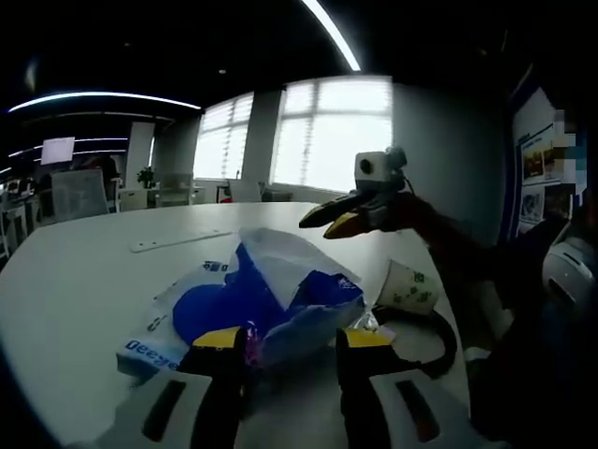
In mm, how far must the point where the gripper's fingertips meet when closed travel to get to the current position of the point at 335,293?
40

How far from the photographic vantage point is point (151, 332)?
12.7 cm

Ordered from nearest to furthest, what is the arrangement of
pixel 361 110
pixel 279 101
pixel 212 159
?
pixel 361 110
pixel 279 101
pixel 212 159

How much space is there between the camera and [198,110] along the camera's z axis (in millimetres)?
3884

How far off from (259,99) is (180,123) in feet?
10.522

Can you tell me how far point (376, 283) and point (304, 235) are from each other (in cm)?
34.4

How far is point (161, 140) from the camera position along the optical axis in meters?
4.749

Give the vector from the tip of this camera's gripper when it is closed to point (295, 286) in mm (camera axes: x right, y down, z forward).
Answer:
(2, -17, 9)

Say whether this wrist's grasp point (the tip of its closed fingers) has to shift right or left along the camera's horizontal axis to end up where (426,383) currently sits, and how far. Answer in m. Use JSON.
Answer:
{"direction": "right", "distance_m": 0.052}

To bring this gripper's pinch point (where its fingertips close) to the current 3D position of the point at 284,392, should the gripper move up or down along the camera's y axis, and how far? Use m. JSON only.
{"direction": "down", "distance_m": 0.074}

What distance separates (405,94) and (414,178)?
1.146m

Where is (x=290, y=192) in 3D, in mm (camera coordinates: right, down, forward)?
(-91, -686, 2912)

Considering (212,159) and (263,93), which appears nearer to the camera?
(263,93)

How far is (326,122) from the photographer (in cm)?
244.4

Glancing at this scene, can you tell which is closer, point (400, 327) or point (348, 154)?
point (400, 327)

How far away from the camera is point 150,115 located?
137.88 inches

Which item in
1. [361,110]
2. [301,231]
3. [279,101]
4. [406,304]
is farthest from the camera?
[279,101]

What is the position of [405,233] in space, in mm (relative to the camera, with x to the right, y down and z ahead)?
(641, -28, 1031)

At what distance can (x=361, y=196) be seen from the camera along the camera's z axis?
0.314m

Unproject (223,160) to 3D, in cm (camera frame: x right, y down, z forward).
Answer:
(-149.8, -160.7, 368.5)

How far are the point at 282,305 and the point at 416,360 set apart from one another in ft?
0.558

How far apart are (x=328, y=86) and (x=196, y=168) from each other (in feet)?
11.787

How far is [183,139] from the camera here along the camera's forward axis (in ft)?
14.291

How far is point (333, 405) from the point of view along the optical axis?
11.4 cm

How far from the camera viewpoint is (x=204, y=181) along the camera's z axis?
3883 millimetres

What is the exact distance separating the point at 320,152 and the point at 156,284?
2730 millimetres

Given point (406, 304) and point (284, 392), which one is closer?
point (284, 392)
